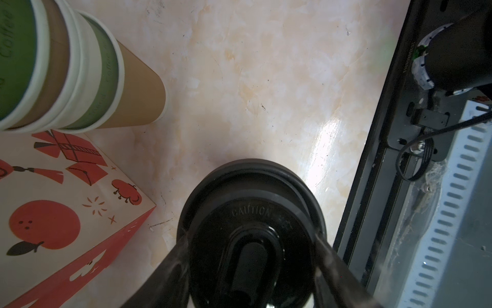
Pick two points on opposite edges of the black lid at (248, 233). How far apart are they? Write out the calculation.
Real span ≈ 8.5 cm
Edge pixels: (177, 234), (325, 232)
Span in the image = √((325 - 177)² + (234 - 232)²) = 148 px
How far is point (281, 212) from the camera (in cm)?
8.3
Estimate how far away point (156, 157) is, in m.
0.227
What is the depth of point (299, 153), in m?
0.217
